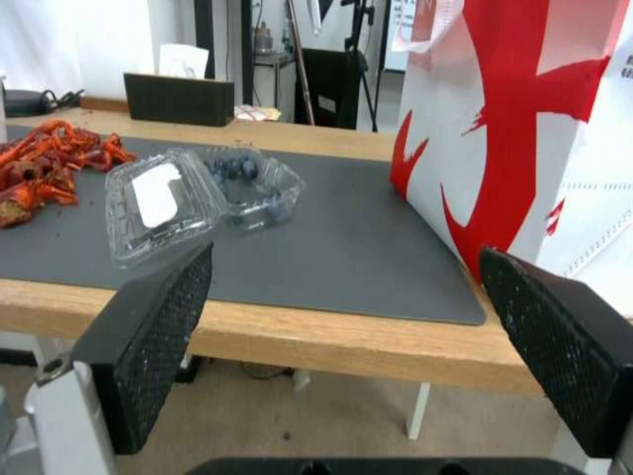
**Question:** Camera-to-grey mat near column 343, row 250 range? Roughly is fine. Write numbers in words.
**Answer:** Thirty-five centimetres

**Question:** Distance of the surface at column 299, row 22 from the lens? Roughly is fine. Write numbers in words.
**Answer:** Two hundred fifty-nine centimetres

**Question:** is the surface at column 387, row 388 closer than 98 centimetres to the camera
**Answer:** Nope

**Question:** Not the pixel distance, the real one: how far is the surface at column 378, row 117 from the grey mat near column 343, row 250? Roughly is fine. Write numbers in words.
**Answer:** Two hundred seventy centimetres

